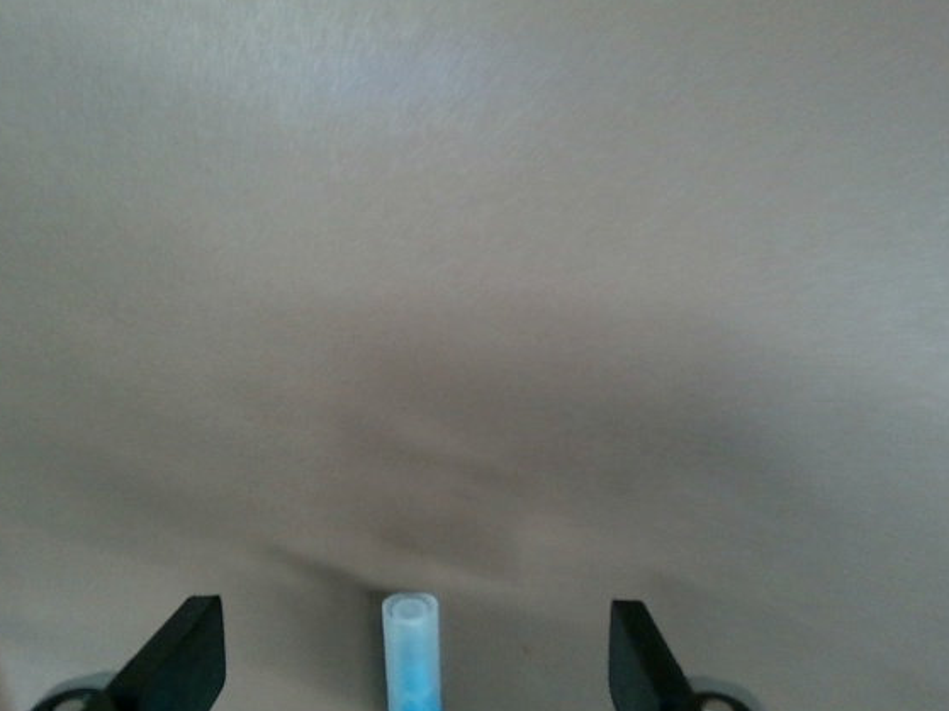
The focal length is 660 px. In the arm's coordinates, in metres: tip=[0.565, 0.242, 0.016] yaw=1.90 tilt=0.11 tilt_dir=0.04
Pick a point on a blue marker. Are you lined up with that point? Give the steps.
Blue marker: at (416, 689)
Where the gripper would land: (430, 572)
Error right in the picture ~ -0.004 m
Error up in the picture ~ -0.033 m
Picture right, in the arm's axes = (cos(yaw), sin(yaw)) = (cos(1.90), sin(1.90)) = (-0.323, 0.946)
Picture up, in the arm's axes = (-sin(yaw), cos(yaw)) = (-0.946, -0.323)
Move = error right * picture right + error up * picture up = -0.004 * (-0.323, 0.946) + (-0.033) * (-0.946, -0.323) = (0.033, 0.007) m
New position = tip + move = (0.565, 0.242) + (0.033, 0.007) = (0.598, 0.249) m
Length of the move = sqrt(0.033**2 + 0.007**2) = 0.034 m
Lined up (within 0.02 m)? 0.034 >= 0.02, so no
